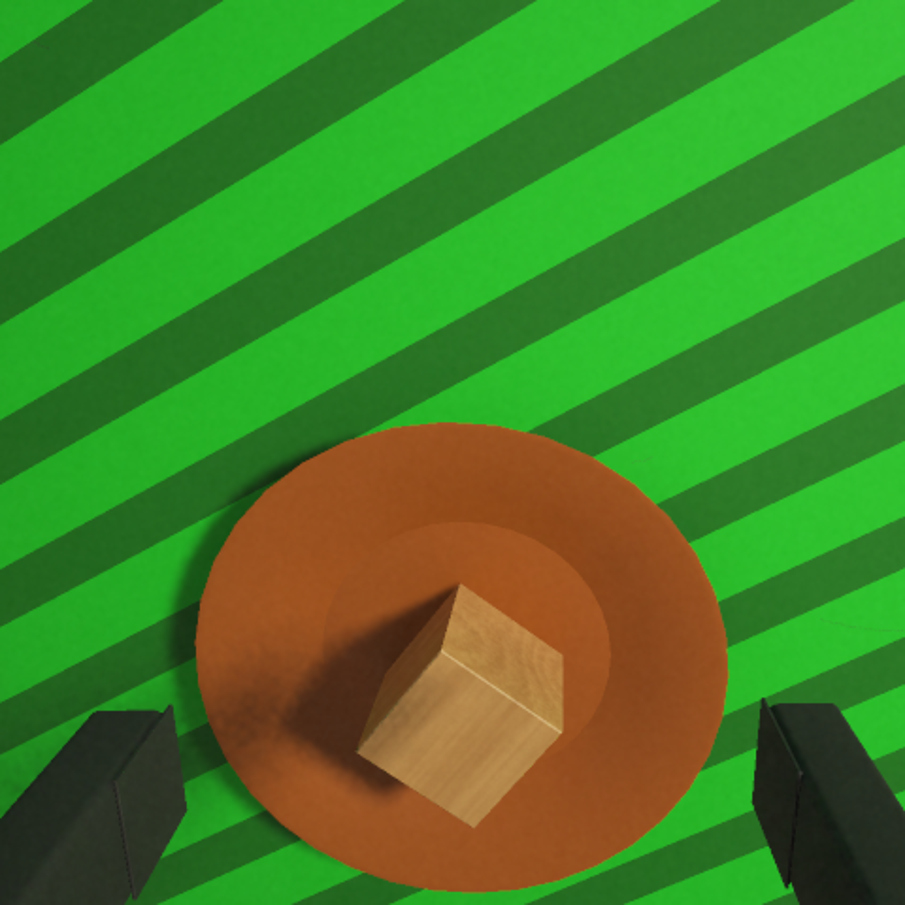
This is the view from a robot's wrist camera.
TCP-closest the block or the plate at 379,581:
The block.
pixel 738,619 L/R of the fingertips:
Right.
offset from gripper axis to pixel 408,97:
Left: 27 mm, up: 137 mm.
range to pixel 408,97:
267 mm.
